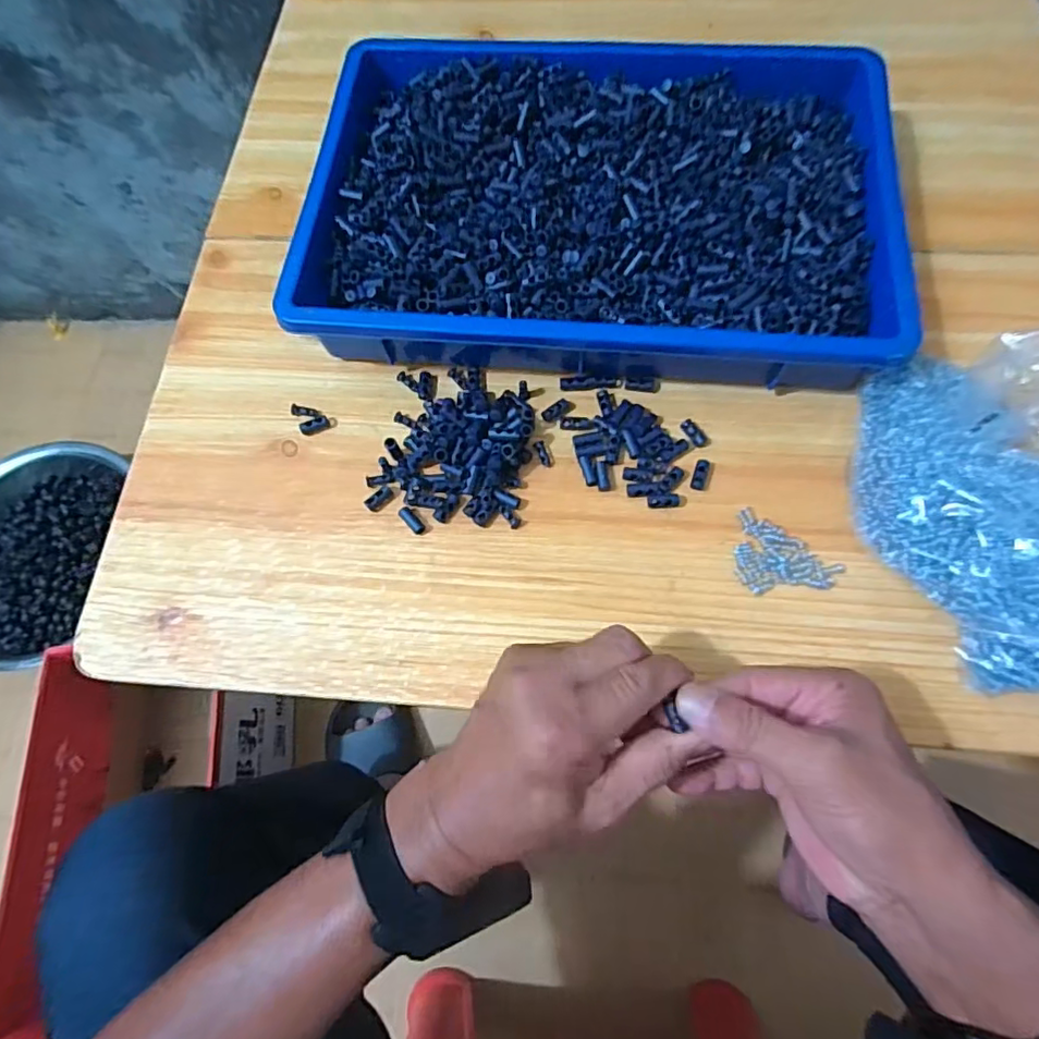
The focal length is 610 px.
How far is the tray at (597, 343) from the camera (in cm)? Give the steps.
Endpoints: (300, 208), (906, 216)
True size ≈ 41.1 cm
Size in pixels = √((906 - 300)² + (216 - 208)²) = 606 px
Depth = focal length · true size / size in pixels = 610 · 41.1 / 606 = 41.4 cm
